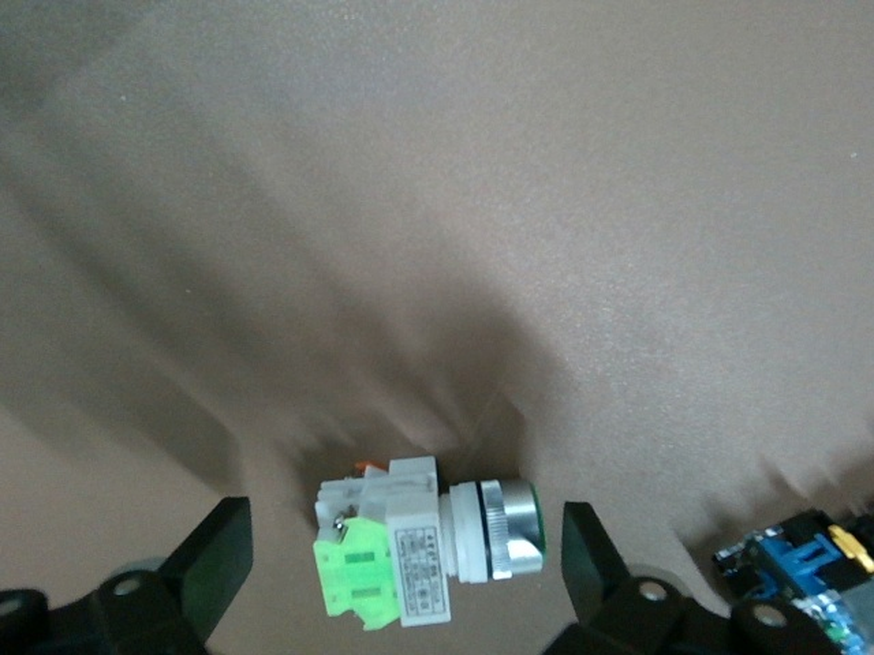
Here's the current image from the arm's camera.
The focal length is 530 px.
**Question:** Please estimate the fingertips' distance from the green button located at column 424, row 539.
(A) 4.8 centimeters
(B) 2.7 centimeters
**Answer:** (B) 2.7 centimeters

